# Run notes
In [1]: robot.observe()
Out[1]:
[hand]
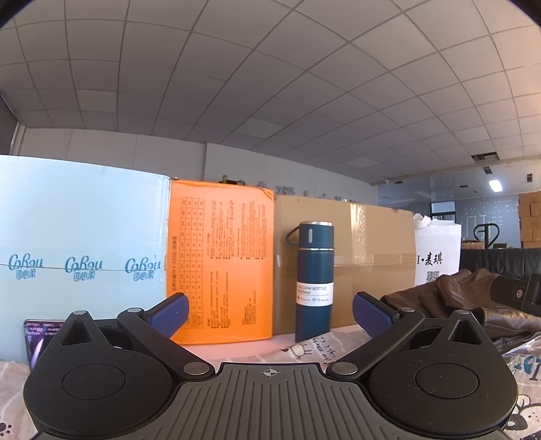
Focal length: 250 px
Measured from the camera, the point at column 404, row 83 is 2.1 m away.
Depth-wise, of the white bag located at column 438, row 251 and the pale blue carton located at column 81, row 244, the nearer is the pale blue carton.
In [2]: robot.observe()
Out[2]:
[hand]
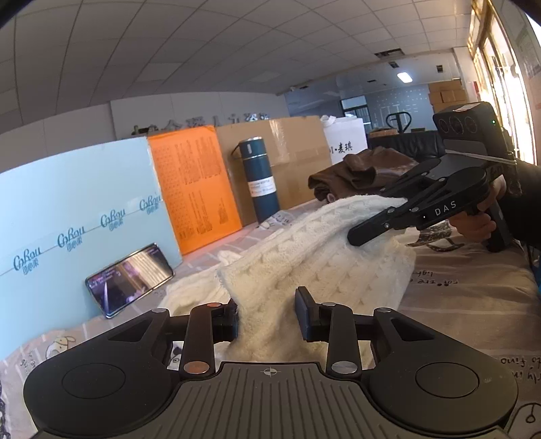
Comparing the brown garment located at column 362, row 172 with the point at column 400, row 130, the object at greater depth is the point at column 400, row 130.
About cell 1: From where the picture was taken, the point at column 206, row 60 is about 2.0 m away.
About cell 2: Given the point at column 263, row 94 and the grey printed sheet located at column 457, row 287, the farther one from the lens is the point at column 263, row 94.
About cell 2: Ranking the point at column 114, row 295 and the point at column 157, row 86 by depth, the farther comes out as the point at column 157, row 86.
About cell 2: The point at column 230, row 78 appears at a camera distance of 3.9 m.
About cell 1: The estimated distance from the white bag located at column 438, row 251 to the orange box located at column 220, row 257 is 0.6 m.
